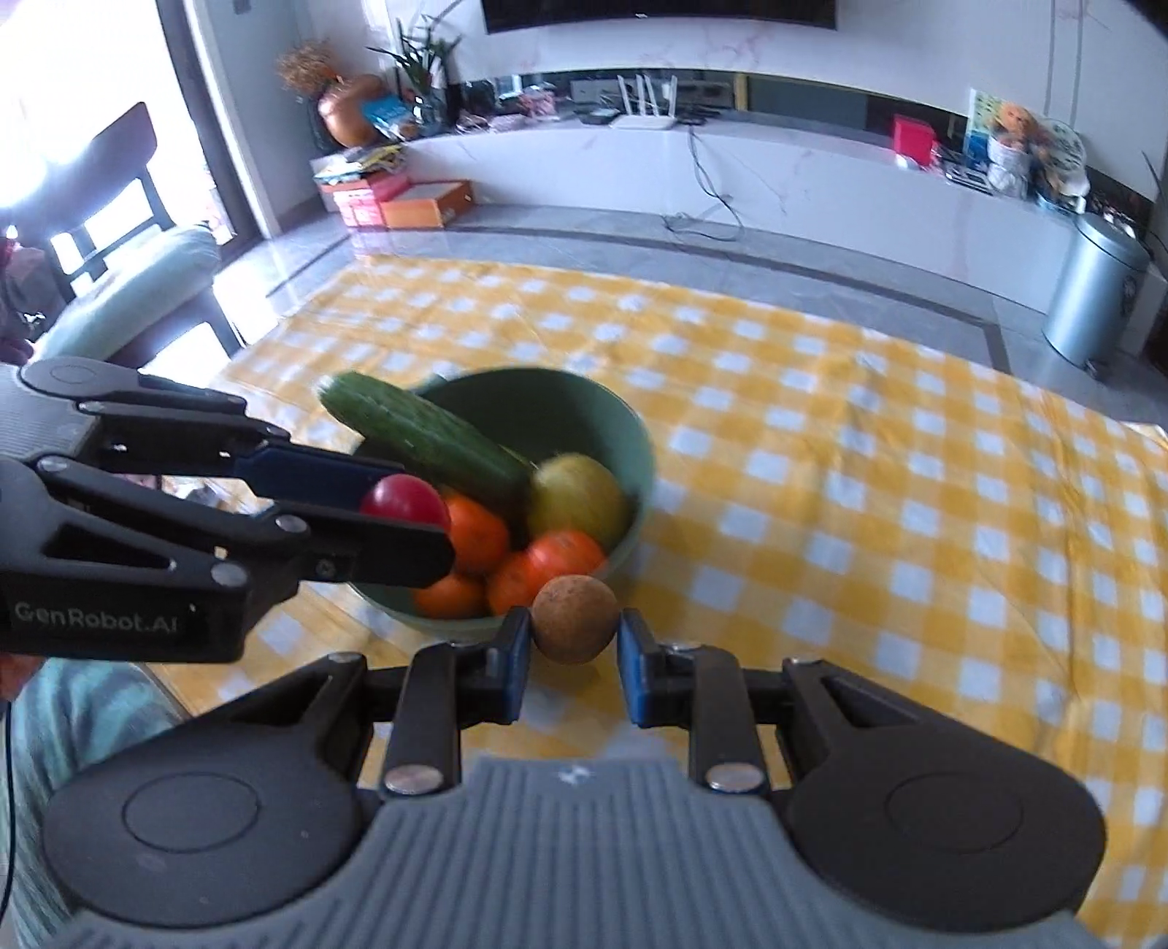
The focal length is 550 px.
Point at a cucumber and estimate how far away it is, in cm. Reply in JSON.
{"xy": [424, 439], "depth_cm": 30.8}
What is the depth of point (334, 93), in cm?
172.8
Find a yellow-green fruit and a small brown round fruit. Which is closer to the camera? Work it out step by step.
Yellow-green fruit: pixel (577, 497), depth ≈ 31.4 cm
Small brown round fruit: pixel (575, 619), depth ≈ 13.8 cm
Compare the depths: 13.8 < 31.4
Answer: small brown round fruit
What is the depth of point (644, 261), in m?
1.448
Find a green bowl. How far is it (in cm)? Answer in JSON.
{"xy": [628, 431], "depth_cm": 33.5}
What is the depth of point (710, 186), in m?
1.489
